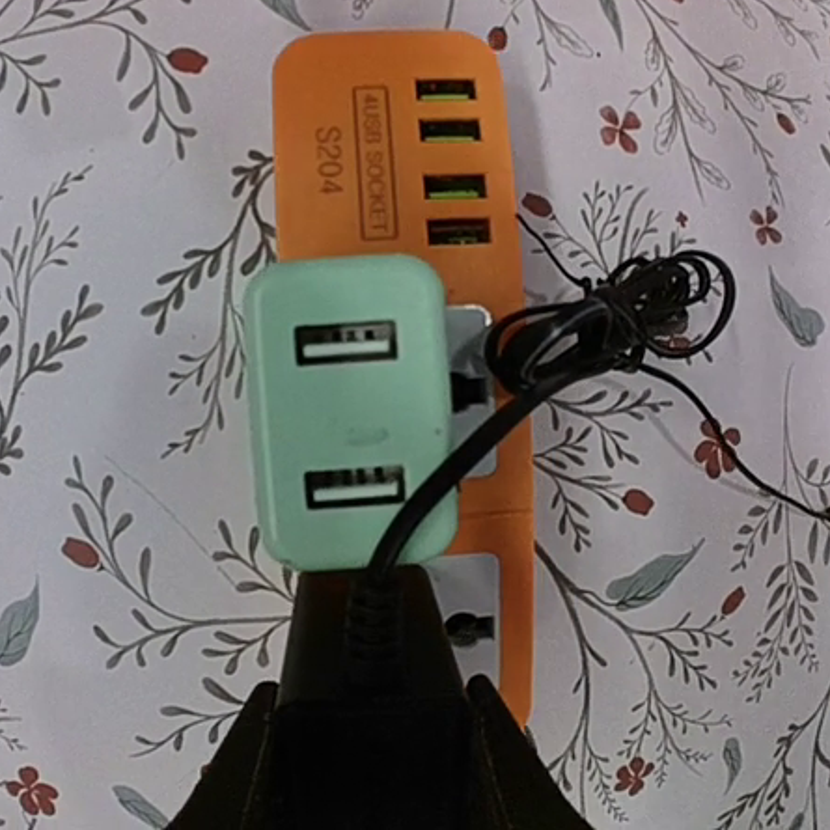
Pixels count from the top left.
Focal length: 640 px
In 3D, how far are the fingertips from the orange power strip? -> My estimate: 10.2 cm.
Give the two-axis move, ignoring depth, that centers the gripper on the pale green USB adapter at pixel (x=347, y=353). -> You'd go 0.3 cm left and 5.8 cm up.
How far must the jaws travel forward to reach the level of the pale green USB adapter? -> 0.8 cm along the approach axis.
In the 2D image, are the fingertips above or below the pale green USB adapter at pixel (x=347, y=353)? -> In the 2D image, the fingertips are below the pale green USB adapter at pixel (x=347, y=353).
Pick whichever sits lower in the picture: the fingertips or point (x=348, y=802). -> Point (x=348, y=802) is lower in the picture.
